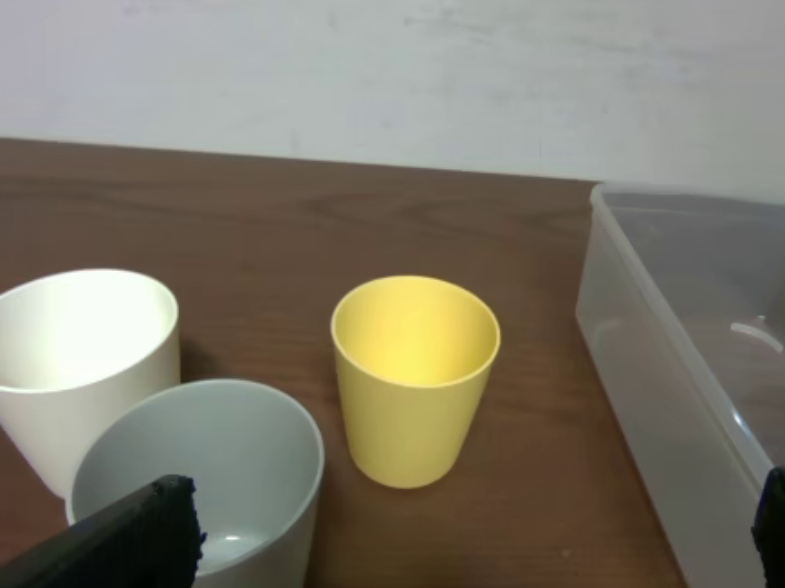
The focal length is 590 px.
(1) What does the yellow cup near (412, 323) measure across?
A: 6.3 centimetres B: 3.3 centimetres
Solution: A
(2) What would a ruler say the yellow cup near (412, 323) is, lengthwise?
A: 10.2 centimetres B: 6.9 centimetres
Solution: A
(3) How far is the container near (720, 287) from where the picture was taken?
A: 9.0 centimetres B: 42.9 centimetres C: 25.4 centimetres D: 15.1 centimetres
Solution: B
